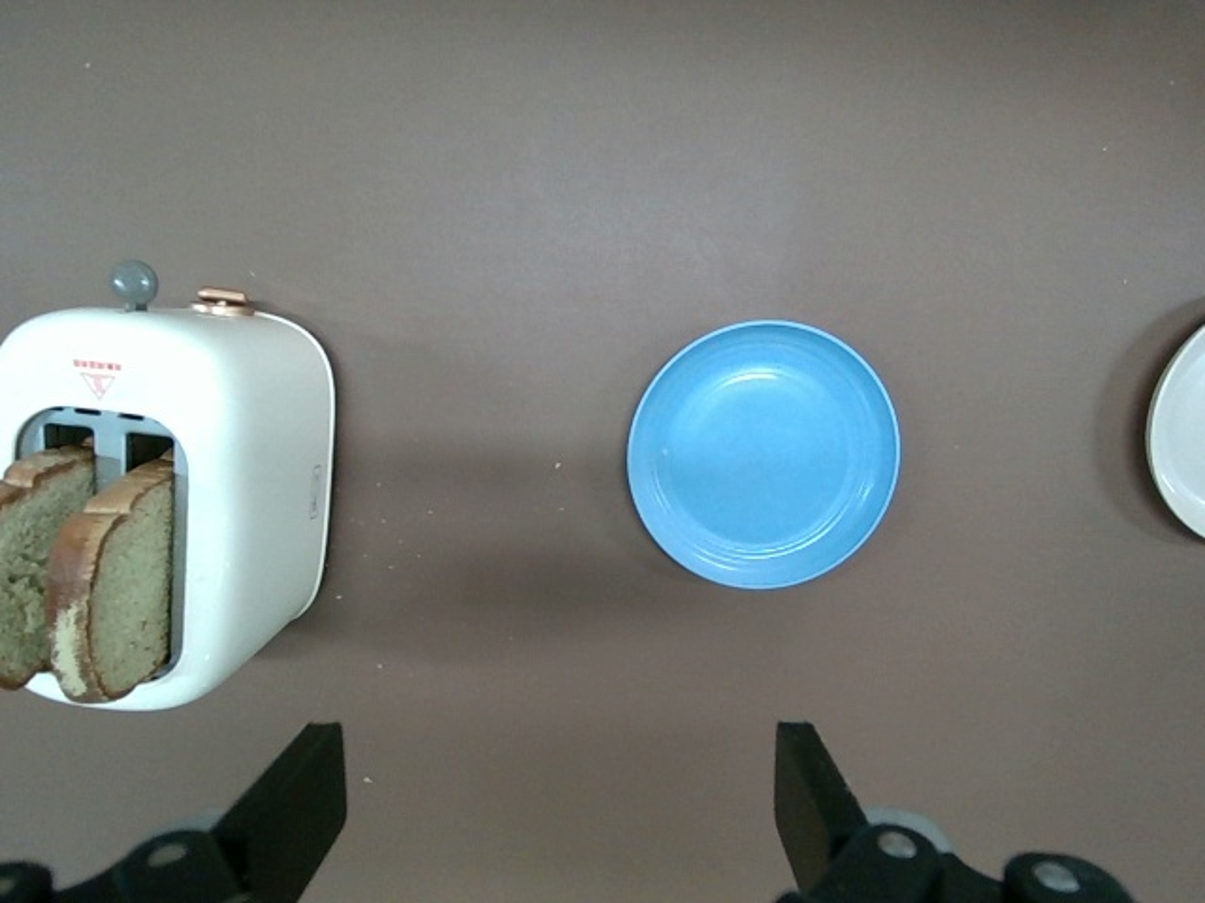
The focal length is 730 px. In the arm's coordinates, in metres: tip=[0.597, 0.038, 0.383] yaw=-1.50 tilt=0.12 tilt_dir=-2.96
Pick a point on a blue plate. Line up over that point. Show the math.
Blue plate: pixel (763, 443)
Going straight down, the gripper lands at: (588, 436)
Offset right in the image: about 0.131 m
Offset up in the image: about -0.006 m
Image right, in the arm's axes = (cos(yaw), sin(yaw)) = (cos(-1.50), sin(-1.50)) = (0.071, -0.997)
Image up, in the arm's axes = (-sin(yaw), cos(yaw)) = (0.997, 0.071)
Move = offset right * image right + offset up * image up = 0.131 * (0.071, -0.997) + (-0.006) * (0.997, 0.071) = (0.003, -0.131) m
New position = tip + move = (0.597, 0.038) + (0.003, -0.131) = (0.600, -0.093) m
Distance to move = sqrt(0.003^2 + (-0.131)^2) = 0.131 m
Lined up before the move (within 0.02 m)? 0.131 >= 0.02, so no
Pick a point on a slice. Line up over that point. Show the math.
Slice: pixel (110, 559)
Going straight down, the gripper lands at: (588, 436)
Offset right in the image: about -0.219 m
Offset up in the image: about -0.016 m
Image right, in the arm's axes = (cos(yaw), sin(yaw)) = (cos(-1.50), sin(-1.50)) = (0.071, -0.997)
Image up, in the arm's axes = (-sin(yaw), cos(yaw)) = (0.997, 0.071)
Move = offset right * image right + offset up * image up = -0.219 * (0.071, -0.997) + (-0.016) * (0.997, 0.071) = (-0.032, 0.217) m
New position = tip + move = (0.597, 0.038) + (-0.032, 0.217) = (0.565, 0.255) m
Distance to move = sqrt((-0.032)^2 + 0.217^2) = 0.219 m
Lined up before the move (within 0.02 m)? 0.219 >= 0.02, so no
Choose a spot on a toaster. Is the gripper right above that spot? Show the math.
Toaster: pixel (215, 380)
Going straight down, the gripper lands at: (588, 436)
Offset right in the image: about -0.193 m
Offset up in the image: about 0.060 m
Image right, in the arm's axes = (cos(yaw), sin(yaw)) = (cos(-1.50), sin(-1.50)) = (0.071, -0.997)
Image up, in the arm's axes = (-sin(yaw), cos(yaw)) = (0.997, 0.071)
Move = offset right * image right + offset up * image up = -0.193 * (0.071, -0.997) + 0.060 * (0.997, 0.071) = (0.046, 0.197) m
New position = tip + move = (0.597, 0.038) + (0.046, 0.197) = (0.643, 0.235) m
Distance to move = sqrt(0.046^2 + 0.197^2) = 0.202 m
Lined up (within 0.02 m)? 0.202 >= 0.02, so no
